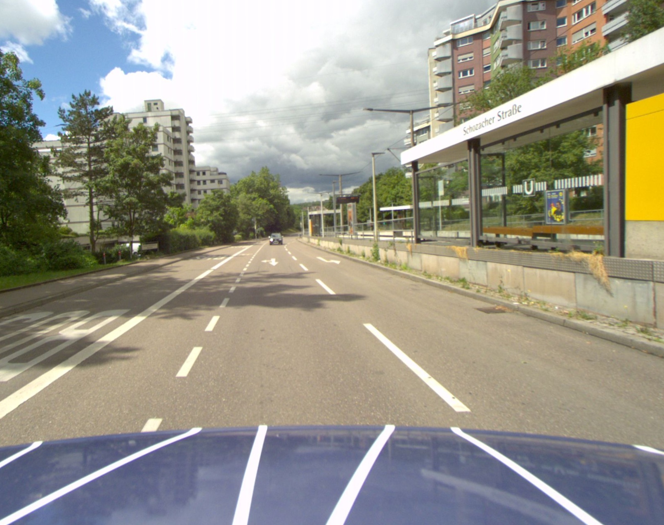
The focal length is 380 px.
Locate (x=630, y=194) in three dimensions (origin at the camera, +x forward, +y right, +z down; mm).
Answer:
(5780, 3841, -937)

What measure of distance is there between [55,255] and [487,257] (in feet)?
62.6

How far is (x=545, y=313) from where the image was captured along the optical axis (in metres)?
7.30

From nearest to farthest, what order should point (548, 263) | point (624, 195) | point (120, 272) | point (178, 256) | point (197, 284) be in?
point (624, 195), point (548, 263), point (197, 284), point (120, 272), point (178, 256)

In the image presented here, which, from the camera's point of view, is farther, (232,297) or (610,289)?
(232,297)

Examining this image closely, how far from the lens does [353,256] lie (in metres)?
20.7

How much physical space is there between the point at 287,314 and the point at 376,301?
92.5 inches

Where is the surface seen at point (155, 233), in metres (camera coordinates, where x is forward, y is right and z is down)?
(25.44, -13.05, -2.07)

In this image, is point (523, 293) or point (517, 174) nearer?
point (523, 293)

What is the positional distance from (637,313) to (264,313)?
225 inches

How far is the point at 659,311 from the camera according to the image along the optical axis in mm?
5559

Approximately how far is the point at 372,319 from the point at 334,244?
21.3 meters

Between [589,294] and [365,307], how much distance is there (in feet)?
12.2

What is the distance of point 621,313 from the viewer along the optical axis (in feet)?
20.0

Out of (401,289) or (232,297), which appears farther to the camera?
(401,289)

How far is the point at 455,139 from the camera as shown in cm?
978

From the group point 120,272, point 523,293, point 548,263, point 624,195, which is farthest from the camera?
point 120,272

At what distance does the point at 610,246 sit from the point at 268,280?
9055 mm

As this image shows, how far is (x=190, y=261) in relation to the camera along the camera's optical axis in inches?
880

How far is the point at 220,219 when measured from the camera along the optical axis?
4610 cm

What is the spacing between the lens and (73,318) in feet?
23.9

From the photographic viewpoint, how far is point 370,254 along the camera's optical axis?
18644 mm

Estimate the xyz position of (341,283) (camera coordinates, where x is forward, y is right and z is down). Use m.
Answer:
(12.11, 0.14, 0.63)
